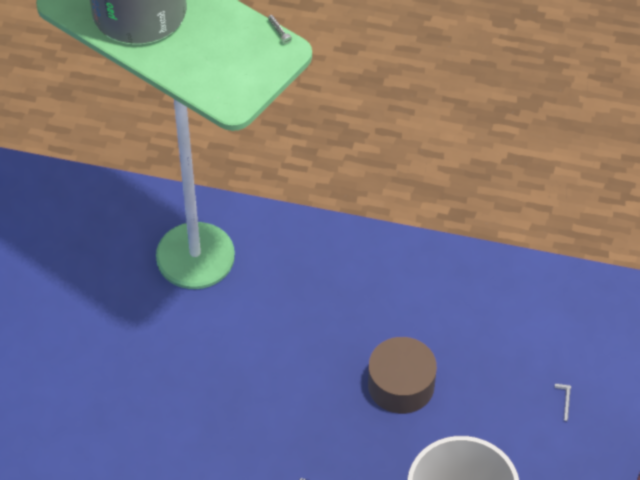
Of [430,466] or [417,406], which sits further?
[417,406]

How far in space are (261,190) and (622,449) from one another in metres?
1.052

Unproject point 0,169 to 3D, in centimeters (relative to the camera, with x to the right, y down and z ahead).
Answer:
(-27.3, -6.0, 151.5)

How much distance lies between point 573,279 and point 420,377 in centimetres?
17.3

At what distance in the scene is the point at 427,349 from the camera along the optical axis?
1378 mm

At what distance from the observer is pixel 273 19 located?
4.017 feet

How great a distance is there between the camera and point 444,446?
1271mm

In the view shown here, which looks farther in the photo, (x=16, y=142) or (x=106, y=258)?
(x=16, y=142)

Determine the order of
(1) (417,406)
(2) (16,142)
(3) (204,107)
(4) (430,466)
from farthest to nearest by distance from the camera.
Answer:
(2) (16,142), (1) (417,406), (4) (430,466), (3) (204,107)

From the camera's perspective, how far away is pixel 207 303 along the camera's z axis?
4.715 feet

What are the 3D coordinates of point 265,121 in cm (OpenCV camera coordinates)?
(-7.4, -16.1, 240.8)

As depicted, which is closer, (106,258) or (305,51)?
(305,51)

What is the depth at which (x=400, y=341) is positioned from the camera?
1.382 meters

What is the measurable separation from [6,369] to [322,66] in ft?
3.754

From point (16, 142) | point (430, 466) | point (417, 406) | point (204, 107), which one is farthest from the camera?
point (16, 142)

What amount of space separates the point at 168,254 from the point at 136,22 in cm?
30.4

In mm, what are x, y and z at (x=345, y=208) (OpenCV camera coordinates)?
(33, -41, 2325)

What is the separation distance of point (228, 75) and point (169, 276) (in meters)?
0.285

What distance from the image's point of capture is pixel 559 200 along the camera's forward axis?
233.3cm

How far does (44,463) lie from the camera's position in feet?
4.442

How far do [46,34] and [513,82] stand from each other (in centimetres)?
65.7

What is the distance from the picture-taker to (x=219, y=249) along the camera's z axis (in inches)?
57.40

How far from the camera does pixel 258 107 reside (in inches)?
46.75
